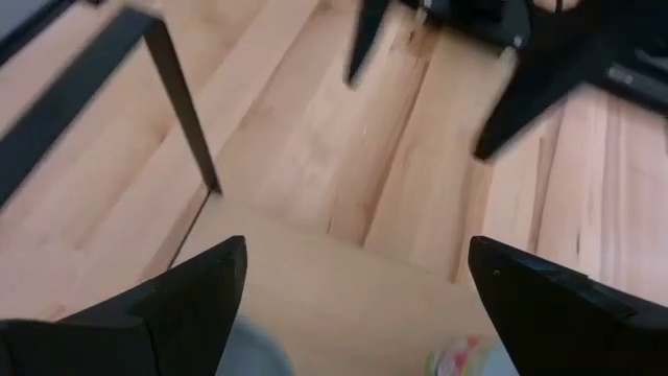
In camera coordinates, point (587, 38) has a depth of 111 mm.
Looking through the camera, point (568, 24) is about 126 mm away.
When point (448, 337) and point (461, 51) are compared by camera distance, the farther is point (461, 51).
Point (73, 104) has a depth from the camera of 81 mm.
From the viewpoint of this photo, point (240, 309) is 198 mm away.
